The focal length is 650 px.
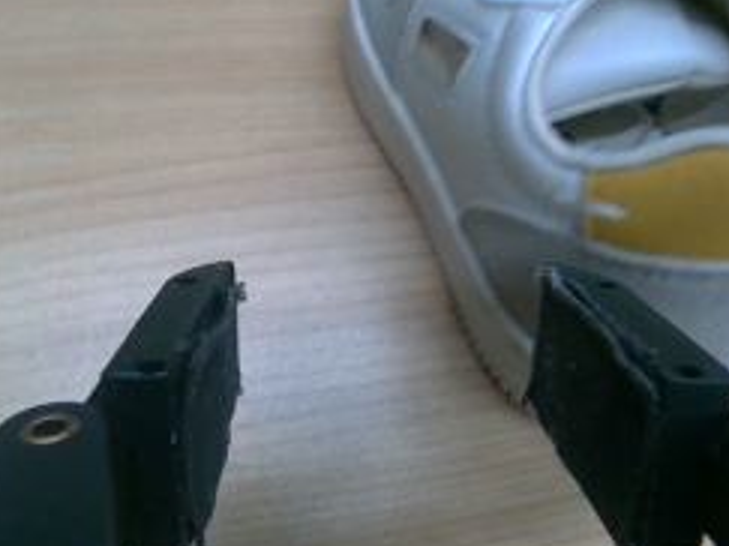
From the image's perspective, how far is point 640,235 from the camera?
0.097m

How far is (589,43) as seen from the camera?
0.128 m

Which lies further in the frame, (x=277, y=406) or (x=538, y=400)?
(x=277, y=406)

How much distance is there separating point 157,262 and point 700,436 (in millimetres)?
120

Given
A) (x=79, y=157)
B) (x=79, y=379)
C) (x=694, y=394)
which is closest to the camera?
(x=694, y=394)

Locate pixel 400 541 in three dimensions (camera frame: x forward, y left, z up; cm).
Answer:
(12.8, -0.7, -5.3)

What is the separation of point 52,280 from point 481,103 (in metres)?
0.103

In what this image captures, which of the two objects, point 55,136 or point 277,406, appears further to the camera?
point 55,136

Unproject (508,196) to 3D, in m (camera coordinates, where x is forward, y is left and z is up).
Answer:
(0.103, -0.022, 0.012)

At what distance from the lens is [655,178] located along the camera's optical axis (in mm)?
100

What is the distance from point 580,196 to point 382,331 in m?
0.060

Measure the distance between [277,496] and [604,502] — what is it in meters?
0.069

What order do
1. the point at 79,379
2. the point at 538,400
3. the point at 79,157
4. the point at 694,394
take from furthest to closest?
the point at 79,157, the point at 79,379, the point at 538,400, the point at 694,394

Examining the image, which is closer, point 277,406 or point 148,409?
point 148,409

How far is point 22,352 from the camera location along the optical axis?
13.8 centimetres

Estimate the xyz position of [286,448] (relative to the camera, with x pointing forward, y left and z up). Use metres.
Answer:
(0.135, 0.016, -0.037)

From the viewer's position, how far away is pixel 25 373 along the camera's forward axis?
136 mm

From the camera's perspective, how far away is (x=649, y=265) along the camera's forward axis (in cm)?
9.0

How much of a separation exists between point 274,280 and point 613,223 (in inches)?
3.24

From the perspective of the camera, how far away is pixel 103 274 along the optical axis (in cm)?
15.0

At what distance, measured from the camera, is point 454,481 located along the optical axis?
136 mm

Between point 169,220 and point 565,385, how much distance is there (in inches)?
4.20

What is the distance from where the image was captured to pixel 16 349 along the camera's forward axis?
13.8 cm
